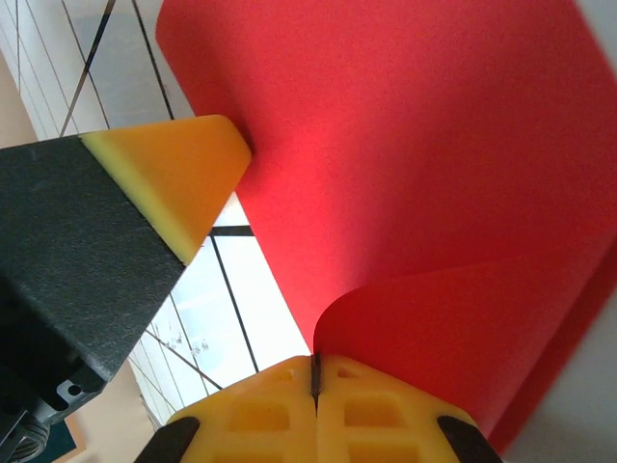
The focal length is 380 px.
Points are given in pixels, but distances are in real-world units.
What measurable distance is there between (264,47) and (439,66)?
0.155ft

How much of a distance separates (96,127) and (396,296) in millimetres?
246

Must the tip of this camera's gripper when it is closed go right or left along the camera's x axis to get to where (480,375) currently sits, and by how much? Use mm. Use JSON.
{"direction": "right", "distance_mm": 29}

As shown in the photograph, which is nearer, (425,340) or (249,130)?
(425,340)

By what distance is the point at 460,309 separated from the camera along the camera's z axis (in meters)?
0.07

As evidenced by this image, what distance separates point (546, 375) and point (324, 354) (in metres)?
0.04

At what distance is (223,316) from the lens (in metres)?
0.18

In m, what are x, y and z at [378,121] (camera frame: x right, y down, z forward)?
(0.013, -0.022, 0.073)

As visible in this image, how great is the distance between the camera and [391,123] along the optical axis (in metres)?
0.07

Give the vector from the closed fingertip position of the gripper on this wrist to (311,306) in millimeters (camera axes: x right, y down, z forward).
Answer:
(-1, -13, 22)

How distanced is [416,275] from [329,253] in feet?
0.10

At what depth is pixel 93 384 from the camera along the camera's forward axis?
9.3 cm

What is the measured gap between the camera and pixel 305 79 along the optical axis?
0.278ft

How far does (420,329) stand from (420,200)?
0.97 inches

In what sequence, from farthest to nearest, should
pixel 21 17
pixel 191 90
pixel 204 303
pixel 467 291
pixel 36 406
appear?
pixel 21 17 > pixel 204 303 > pixel 191 90 > pixel 36 406 > pixel 467 291

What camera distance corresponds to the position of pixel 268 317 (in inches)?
5.61

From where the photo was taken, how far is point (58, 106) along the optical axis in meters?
0.33

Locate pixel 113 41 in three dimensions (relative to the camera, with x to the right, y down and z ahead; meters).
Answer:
(-0.088, -0.087, 0.169)

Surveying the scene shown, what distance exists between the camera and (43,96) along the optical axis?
374 mm

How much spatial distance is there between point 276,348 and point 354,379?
75 millimetres

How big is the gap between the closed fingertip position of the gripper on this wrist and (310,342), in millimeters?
31

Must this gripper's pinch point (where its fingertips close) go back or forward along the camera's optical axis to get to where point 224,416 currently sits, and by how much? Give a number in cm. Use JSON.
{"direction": "back", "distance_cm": 2.9}

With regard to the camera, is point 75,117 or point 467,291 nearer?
point 467,291

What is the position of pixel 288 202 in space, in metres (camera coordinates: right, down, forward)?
(-0.005, -0.009, 0.106)

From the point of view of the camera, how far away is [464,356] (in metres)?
0.07

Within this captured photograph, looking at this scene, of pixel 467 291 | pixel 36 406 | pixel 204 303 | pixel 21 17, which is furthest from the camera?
pixel 21 17
